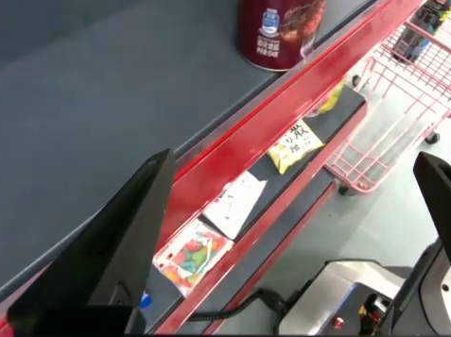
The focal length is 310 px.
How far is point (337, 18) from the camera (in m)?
0.276
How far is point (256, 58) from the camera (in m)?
0.235
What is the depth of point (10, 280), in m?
0.153
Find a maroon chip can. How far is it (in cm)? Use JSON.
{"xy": [279, 23], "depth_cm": 20.7}
